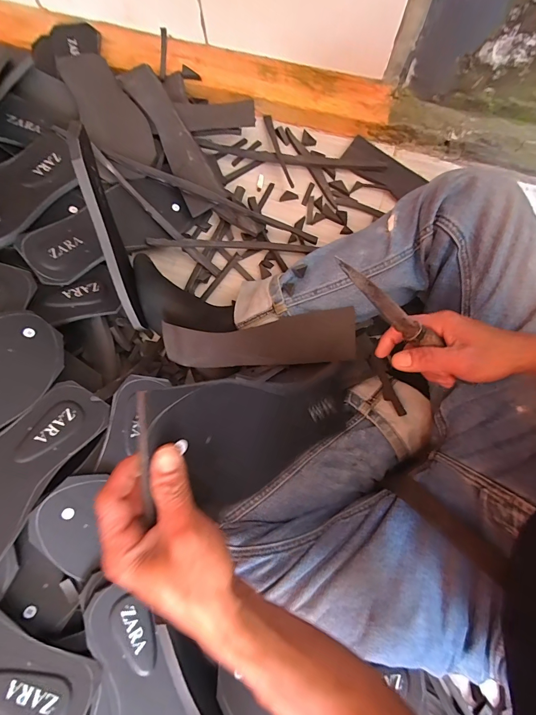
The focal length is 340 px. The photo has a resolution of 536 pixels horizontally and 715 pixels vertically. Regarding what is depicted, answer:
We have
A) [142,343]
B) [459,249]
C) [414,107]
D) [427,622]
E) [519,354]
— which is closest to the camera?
[519,354]

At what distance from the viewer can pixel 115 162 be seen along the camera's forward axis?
20.06 inches

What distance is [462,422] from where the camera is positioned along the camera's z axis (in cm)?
38.9

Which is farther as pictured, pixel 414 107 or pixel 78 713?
pixel 414 107

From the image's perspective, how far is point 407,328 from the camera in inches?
12.46

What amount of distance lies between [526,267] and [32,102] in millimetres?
731

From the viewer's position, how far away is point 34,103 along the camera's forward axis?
0.526 meters

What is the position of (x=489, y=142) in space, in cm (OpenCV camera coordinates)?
(36.6, -35.5, 55.8)

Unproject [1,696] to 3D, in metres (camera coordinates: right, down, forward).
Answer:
(-0.236, 0.301, 0.300)

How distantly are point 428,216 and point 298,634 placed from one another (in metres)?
0.426

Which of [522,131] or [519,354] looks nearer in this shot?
[519,354]

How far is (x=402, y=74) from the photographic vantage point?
52.9 centimetres

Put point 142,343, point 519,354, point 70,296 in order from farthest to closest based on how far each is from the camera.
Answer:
point 142,343 > point 70,296 > point 519,354

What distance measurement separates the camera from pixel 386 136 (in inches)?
23.08

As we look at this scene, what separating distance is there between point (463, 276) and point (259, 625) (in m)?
0.398

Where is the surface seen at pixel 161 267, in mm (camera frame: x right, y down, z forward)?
(-175, -148, 554)

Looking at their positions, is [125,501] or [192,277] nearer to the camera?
[125,501]

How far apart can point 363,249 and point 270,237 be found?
0.178 metres

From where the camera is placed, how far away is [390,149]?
59.6cm

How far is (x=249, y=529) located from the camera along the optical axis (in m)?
0.370

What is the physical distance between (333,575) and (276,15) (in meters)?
0.873

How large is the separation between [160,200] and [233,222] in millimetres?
120

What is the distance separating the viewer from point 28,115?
520 mm
